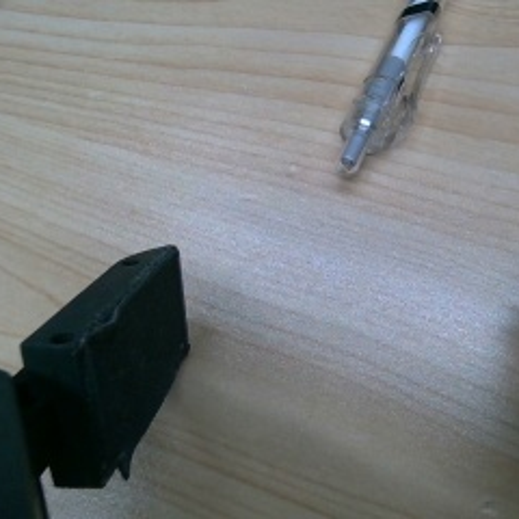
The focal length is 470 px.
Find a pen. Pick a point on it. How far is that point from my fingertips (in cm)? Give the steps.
Where the fingertips would meet: pixel (366, 295), depth ≈ 11.2 cm
Pen: pixel (379, 117), depth ≈ 11.8 cm
Forward = object depth - fingertip depth = 11.8 - 11.2 = 0.6 cm
Right of the fingertips ≈ 0.4 cm
Down from the fingertips ≈ -4.4 cm
Straight-line distance = √(forward² + right² + down²) = √(0.6² + 0.4² + (-4.4)²) = 4.5 cm
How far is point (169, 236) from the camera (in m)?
0.113
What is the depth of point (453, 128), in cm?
12.8
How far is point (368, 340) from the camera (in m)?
0.101
